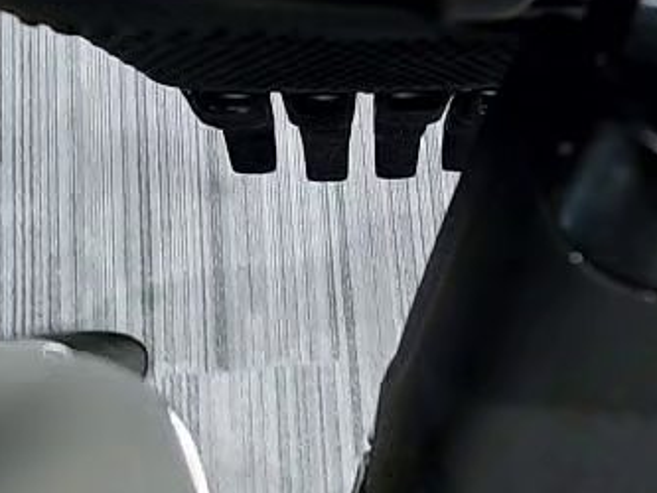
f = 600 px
[request] What distance separates the spot at pixel (30, 196) from the camera, in inches? Number only.
[reply] 24.7
[request] If you measured straight from the spot at pixel (30, 196) to the spot at pixel (204, 24) with a ruler, what would you get, in inches? Number only.
[reply] 25.0
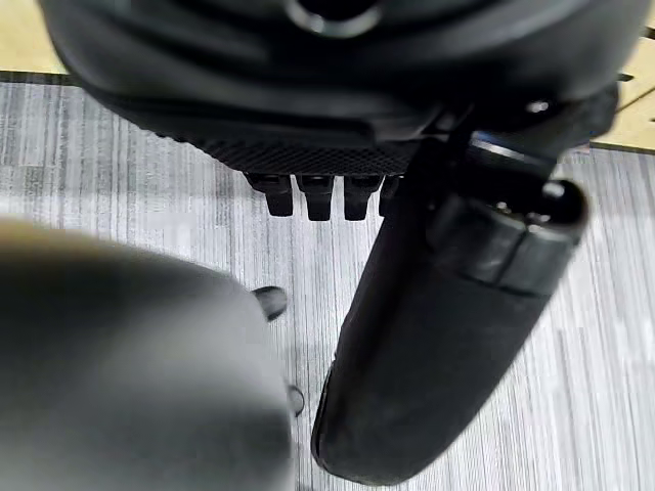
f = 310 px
[request] What distance separates the spot at pixel (310, 226) from the camera, in inches? Number only.
[reply] 27.3
[request] If you measured straight from the spot at pixel (310, 226) to the spot at pixel (112, 71) with a ruler, what would you get, in inches? Number only.
[reply] 25.5
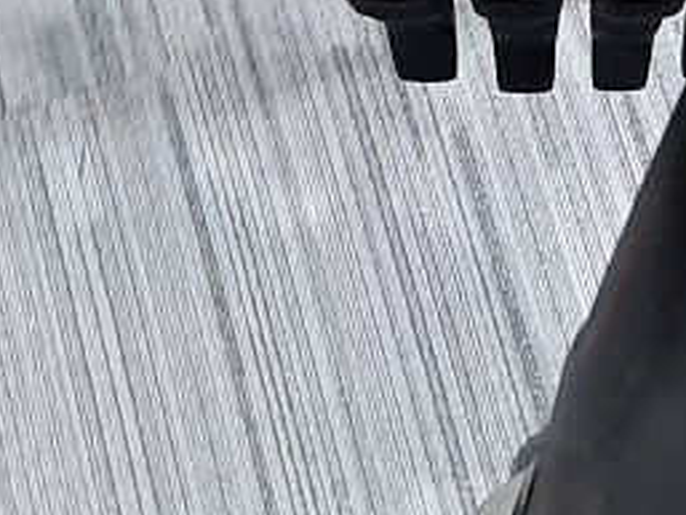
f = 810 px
[request] What distance separates the spot at pixel (425, 476) from the camera, in inches? Number only.
[reply] 24.8
[request] If you measured straight from the spot at pixel (532, 494) to the spot at pixel (393, 9) with a ruler, what would you get, in inches? Number only.
[reply] 2.9
